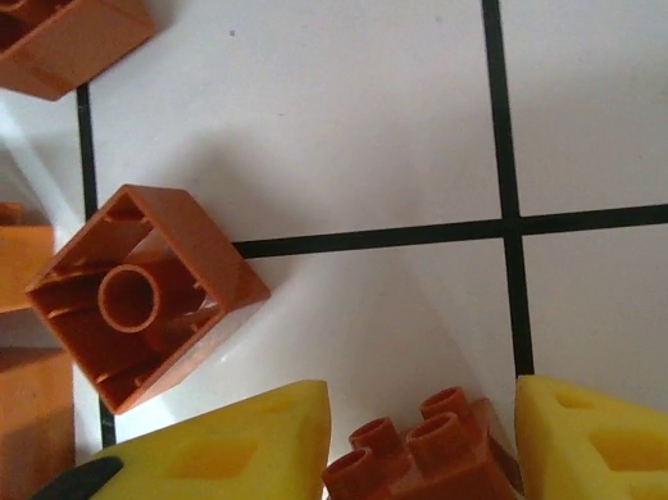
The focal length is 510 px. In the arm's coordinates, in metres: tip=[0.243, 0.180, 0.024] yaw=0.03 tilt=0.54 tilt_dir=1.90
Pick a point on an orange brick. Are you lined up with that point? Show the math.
Orange brick: pixel (418, 471)
Spot straight below the gripper: (421, 406)
Gap right in the picture ~ 0.002 m
Gap up in the picture ~ -0.007 m
Picture right, in the arm's axes = (cos(yaw), sin(yaw)) = (cos(0.03), sin(0.03)) = (1.000, 0.030)
Picture up, in the arm's axes = (-sin(yaw), cos(yaw)) = (-0.030, 1.000)
Move = gap right * picture right + gap up * picture up = 0.002 * (1.000, 0.030) + (-0.007) * (-0.030, 1.000) = (0.002, -0.007) m
Target = tip + move = (0.243, 0.180) + (0.002, -0.007) = (0.245, 0.173) m
Length of the move = sqrt(0.002**2 + (-0.007)**2) = 0.007 m
Lined up (within 0.02 m)? 0.007 < 0.02, so yes
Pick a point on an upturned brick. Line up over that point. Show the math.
Upturned brick: pixel (141, 291)
Spot straight below the gripper: (421, 406)
Gap right in the picture ~ -0.059 m
Gap up in the picture ~ 0.022 m
Picture right, in the arm's axes = (cos(yaw), sin(yaw)) = (cos(0.03), sin(0.03)) = (1.000, 0.030)
Picture up, in the arm's axes = (-sin(yaw), cos(yaw)) = (-0.030, 1.000)
Move = gap right * picture right + gap up * picture up = -0.059 * (1.000, 0.030) + 0.022 * (-0.030, 1.000) = (-0.060, 0.020) m
Target = tip + move = (0.243, 0.180) + (-0.060, 0.020) = (0.183, 0.200) m
Length of the move = sqrt((-0.060)**2 + 0.020**2) = 0.063 m
Lined up before moving (within 0.02 m)? 0.063 >= 0.02, so no
